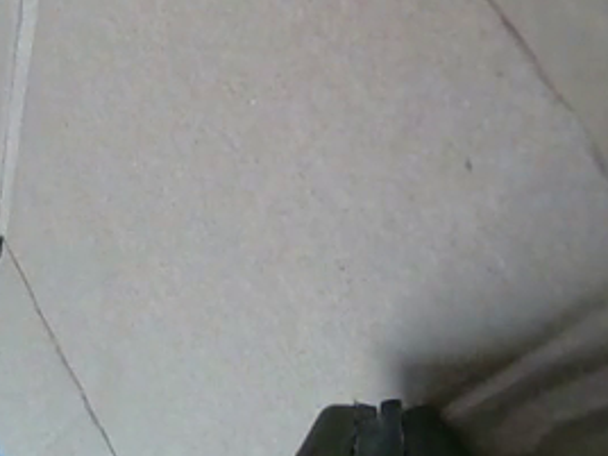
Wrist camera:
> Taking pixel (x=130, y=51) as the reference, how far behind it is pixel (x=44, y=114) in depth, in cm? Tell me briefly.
Approximately 4.2 centimetres.
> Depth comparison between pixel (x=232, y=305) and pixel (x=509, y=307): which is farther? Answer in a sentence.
The more distant is pixel (x=232, y=305).
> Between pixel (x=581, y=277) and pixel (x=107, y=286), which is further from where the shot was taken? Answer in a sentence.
Pixel (x=107, y=286) is the farther one.
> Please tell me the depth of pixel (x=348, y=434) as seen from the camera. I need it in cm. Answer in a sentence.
Pixel (x=348, y=434) sits about 8.5 centimetres away.
